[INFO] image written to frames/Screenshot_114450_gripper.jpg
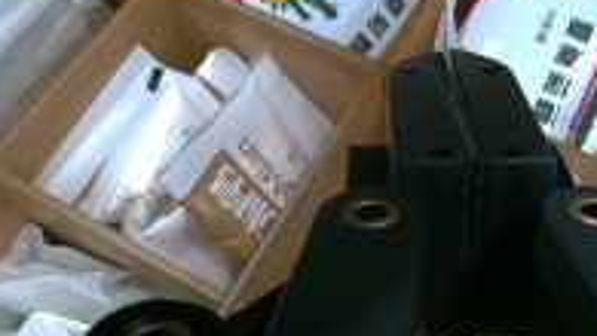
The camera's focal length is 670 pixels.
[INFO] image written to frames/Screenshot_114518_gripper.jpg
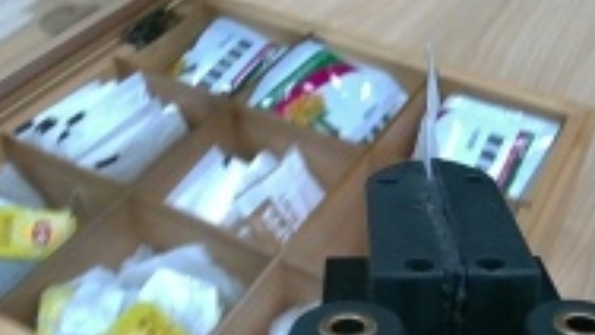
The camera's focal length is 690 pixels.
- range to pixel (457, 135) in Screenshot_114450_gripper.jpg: 9 cm
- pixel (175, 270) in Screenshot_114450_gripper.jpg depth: 15 cm
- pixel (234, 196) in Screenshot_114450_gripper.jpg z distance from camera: 18 cm
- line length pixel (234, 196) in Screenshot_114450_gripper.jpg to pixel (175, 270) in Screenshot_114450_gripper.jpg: 3 cm
